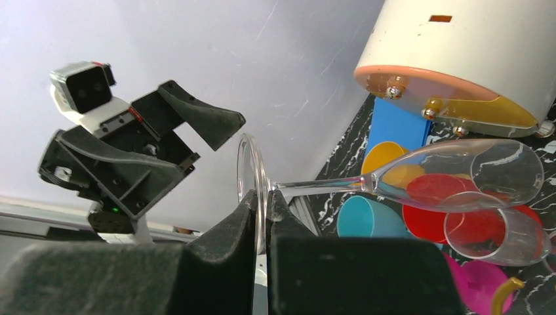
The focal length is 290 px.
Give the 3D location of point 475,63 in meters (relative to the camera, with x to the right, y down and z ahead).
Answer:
(0.200, -0.098, 0.285)

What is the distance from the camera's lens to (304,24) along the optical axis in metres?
0.67

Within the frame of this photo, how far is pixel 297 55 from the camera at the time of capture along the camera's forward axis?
701 mm

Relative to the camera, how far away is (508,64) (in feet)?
0.93

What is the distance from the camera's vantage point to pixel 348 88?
2.541ft

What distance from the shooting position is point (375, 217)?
412 millimetres

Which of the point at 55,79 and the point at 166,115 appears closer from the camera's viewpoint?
the point at 55,79

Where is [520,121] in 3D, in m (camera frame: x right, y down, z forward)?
(0.276, -0.045, 0.321)

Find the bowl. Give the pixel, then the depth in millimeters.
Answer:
(459, 174), 187 millimeters

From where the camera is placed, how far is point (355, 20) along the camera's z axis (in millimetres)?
682

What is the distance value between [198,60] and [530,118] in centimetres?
61.2

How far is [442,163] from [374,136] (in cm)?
51.7

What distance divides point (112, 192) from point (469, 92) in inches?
14.64

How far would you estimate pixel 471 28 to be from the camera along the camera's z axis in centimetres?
28.7

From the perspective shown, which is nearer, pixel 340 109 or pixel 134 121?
pixel 134 121

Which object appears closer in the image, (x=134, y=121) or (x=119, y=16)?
(x=134, y=121)

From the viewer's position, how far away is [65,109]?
11.47 inches

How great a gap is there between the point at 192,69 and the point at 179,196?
15.17 inches
